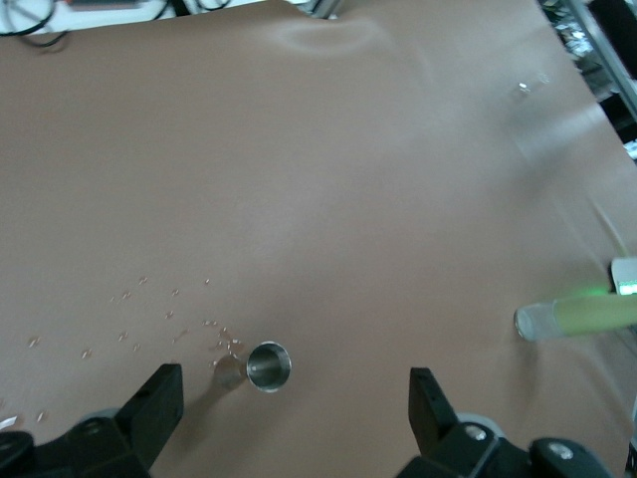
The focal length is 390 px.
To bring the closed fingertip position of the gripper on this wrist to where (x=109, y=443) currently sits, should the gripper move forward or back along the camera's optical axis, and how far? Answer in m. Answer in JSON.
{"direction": "back", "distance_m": 0.066}

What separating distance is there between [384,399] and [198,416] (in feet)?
0.906

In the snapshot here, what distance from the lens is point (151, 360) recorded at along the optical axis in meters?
0.434

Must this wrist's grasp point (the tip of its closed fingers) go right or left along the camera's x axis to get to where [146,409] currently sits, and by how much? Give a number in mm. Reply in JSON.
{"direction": "left", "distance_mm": 44}

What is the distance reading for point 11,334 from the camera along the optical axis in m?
0.377

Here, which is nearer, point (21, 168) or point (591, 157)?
point (21, 168)

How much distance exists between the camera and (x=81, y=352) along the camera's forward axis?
40.2 cm

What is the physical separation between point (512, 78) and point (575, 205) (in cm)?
42.8

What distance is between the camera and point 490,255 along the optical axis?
2.721ft

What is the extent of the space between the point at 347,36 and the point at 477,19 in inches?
24.49

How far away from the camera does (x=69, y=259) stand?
0.421 meters

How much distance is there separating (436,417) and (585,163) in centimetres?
145.5

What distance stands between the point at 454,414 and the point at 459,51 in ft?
3.744

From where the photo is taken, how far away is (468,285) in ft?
2.497

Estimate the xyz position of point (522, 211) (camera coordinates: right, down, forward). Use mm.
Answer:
(499, -79, 955)

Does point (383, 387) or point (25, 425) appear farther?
point (383, 387)

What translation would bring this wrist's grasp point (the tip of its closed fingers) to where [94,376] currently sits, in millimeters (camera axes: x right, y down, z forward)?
(-229, 78, 238)

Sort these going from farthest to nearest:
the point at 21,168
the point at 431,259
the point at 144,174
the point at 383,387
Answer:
the point at 431,259 → the point at 383,387 → the point at 144,174 → the point at 21,168

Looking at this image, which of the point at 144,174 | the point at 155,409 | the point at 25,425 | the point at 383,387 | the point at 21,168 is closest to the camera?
the point at 155,409

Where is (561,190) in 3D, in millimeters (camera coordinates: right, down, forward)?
(695, -152, 1108)

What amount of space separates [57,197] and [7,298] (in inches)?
4.68

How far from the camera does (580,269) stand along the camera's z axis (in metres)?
1.020

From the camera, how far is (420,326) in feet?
2.172

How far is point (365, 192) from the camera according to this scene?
69.1 centimetres

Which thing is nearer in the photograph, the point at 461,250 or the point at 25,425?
the point at 25,425

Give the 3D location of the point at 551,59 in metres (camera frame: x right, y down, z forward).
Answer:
(0.840, -0.672, 1.395)

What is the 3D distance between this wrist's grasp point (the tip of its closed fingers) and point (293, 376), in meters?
0.372
